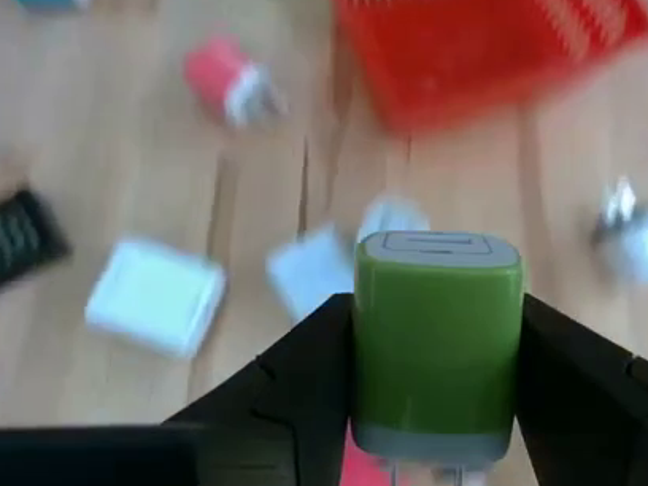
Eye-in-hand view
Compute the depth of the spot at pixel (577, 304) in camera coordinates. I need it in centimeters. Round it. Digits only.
26
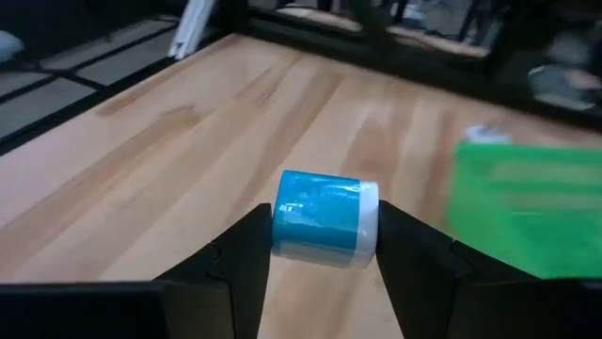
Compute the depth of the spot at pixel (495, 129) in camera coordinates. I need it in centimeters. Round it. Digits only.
32
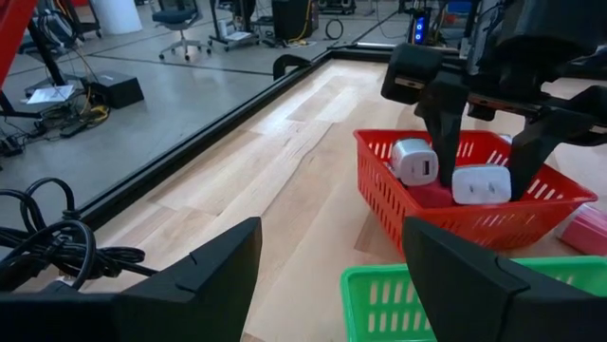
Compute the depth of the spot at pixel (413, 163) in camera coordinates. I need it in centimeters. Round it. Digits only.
24
